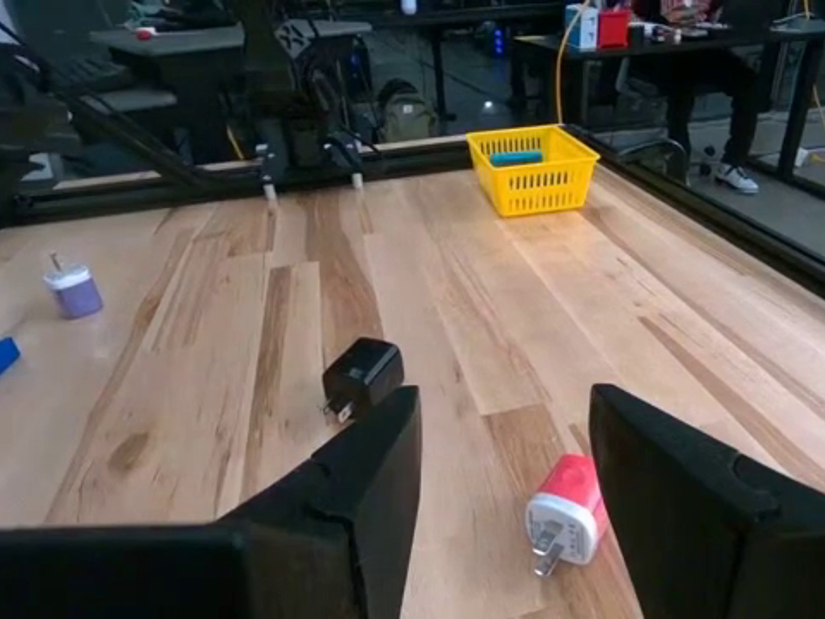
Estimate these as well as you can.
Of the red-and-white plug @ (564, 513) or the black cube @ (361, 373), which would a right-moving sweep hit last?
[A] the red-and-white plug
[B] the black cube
[A] the red-and-white plug
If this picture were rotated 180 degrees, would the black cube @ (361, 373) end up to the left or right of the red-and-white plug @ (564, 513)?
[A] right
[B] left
[A] right
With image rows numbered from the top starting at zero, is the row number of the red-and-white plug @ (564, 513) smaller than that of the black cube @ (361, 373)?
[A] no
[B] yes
[A] no
